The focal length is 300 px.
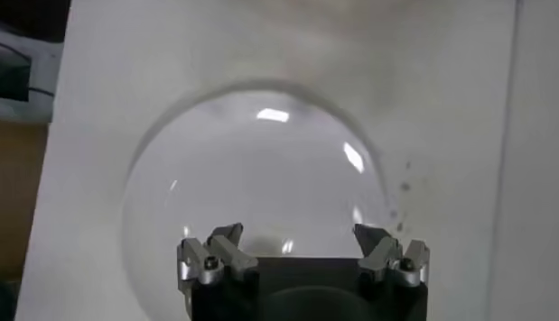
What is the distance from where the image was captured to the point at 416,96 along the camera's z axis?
0.405m

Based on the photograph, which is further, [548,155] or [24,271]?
[548,155]

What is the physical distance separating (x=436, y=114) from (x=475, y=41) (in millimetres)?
127

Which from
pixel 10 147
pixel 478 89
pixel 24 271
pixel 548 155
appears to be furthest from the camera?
pixel 10 147

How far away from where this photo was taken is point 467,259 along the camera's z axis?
16.13 inches

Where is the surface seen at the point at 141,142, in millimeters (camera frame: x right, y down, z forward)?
(-163, -22, 351)

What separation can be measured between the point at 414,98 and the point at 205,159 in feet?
0.955

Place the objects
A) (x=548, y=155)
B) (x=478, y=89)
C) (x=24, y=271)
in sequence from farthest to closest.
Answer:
(x=478, y=89) > (x=548, y=155) > (x=24, y=271)

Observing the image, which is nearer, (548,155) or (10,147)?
(548,155)

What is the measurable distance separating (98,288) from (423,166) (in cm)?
43.4

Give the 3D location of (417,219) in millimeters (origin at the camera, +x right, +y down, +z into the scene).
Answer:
(190, 81, 401)

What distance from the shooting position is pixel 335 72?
0.389 m

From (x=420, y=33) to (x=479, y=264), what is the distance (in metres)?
0.338

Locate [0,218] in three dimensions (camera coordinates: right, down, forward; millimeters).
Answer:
(-903, 188, 969)

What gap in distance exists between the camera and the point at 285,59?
1.243ft

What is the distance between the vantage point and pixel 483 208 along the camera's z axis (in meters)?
0.414

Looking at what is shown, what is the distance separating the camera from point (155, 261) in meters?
0.342

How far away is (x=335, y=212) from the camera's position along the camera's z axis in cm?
38.2

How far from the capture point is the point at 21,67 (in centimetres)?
78.1

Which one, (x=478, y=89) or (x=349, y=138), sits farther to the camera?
(x=478, y=89)

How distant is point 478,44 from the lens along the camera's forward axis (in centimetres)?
42.0

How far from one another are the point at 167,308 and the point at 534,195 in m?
0.482

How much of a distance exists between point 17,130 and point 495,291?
1317 millimetres
